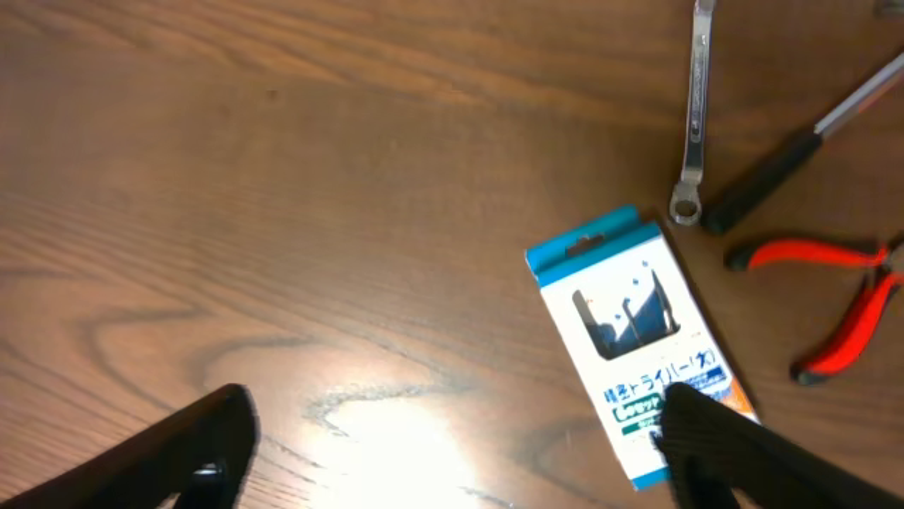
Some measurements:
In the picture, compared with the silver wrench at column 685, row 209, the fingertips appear lower.
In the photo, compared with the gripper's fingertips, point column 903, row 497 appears lower.
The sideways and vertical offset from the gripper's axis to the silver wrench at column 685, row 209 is 14.5 centimetres right and 2.1 centimetres down.
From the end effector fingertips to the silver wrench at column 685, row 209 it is 24.4 centimetres.
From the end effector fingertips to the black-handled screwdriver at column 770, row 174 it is 26.9 centimetres.
